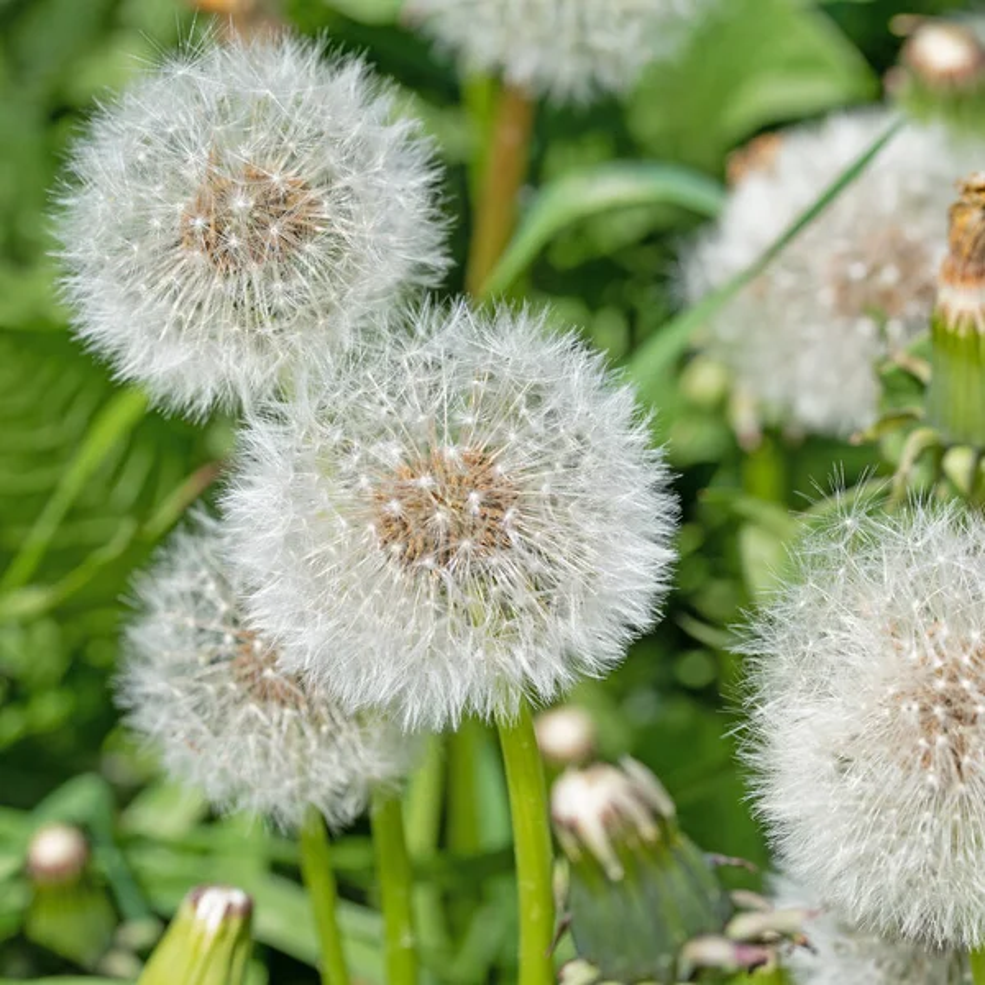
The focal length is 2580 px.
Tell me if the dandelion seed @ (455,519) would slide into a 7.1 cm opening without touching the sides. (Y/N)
Y
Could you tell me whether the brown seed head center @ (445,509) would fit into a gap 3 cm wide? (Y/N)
Y
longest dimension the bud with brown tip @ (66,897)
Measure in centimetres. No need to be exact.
about 2 cm
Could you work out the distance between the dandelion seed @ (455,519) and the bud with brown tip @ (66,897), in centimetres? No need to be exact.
about 9 cm
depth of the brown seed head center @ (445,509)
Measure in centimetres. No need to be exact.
about 24 cm
